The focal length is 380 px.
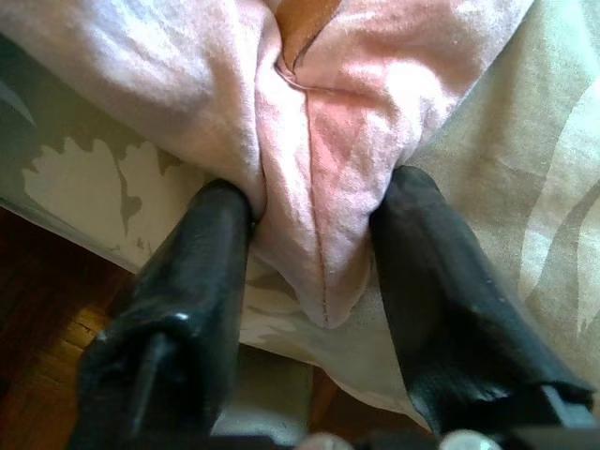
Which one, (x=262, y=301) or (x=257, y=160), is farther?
(x=262, y=301)

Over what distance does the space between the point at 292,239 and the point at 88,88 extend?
0.157ft

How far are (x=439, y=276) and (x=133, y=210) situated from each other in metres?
0.09

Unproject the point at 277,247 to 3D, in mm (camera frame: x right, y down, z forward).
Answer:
(-4, 6, 88)

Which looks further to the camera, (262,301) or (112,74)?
(262,301)

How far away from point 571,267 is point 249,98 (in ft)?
0.28

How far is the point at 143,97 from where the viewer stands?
0.07 m

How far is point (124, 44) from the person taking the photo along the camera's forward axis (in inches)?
2.39

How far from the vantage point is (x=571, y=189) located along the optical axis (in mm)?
87

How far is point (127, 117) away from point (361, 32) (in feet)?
0.16

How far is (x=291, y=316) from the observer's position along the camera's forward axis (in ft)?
0.35

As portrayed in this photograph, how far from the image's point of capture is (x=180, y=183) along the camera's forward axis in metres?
0.09

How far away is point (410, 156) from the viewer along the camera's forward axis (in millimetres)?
86

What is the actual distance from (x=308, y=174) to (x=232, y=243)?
2.3 centimetres

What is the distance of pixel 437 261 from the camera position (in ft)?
0.20

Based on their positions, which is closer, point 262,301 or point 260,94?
point 260,94

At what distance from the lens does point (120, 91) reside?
0.07 meters

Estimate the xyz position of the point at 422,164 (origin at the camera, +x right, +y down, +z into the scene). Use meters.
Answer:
(0.029, -0.013, 0.086)

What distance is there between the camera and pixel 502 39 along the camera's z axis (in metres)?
0.08

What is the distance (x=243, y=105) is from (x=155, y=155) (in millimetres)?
33

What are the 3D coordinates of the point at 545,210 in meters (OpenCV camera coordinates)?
(0.060, -0.002, 0.089)
